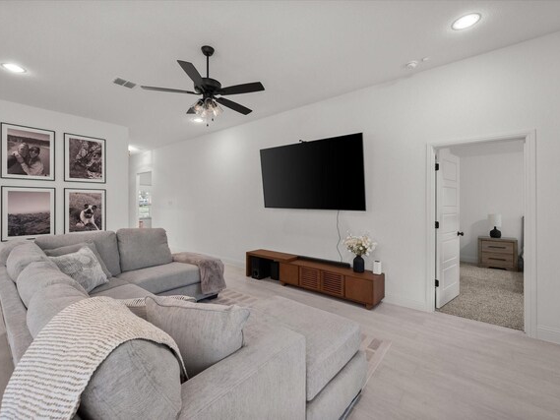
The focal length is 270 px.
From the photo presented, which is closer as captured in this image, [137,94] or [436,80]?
[436,80]

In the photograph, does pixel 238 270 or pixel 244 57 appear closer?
pixel 244 57

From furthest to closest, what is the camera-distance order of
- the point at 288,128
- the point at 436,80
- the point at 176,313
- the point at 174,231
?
1. the point at 174,231
2. the point at 288,128
3. the point at 436,80
4. the point at 176,313

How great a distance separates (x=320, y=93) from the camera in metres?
3.78

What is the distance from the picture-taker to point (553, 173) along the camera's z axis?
251cm

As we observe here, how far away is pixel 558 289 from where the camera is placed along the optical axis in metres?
2.51

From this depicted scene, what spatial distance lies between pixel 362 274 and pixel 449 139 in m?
1.83

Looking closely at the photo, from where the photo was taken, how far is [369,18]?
2.26 metres

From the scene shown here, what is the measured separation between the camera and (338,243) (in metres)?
3.90

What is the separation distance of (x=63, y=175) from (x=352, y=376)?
5.26m

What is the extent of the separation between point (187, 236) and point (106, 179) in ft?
7.12

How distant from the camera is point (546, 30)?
2460 millimetres

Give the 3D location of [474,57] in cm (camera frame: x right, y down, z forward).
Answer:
(203, -159, 286)

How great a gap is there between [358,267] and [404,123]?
1.85 m

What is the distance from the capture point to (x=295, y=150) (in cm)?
403

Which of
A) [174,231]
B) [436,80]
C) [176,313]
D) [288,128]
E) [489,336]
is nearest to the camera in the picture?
[176,313]

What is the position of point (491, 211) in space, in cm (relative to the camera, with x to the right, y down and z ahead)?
(443, 4, 576)

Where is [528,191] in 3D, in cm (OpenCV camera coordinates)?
(236, -18, 263)

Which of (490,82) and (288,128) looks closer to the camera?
(490,82)

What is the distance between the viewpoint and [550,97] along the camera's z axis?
8.26 feet

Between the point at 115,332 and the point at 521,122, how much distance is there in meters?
3.57

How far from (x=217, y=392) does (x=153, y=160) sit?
766 centimetres

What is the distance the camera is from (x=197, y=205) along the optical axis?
6168mm
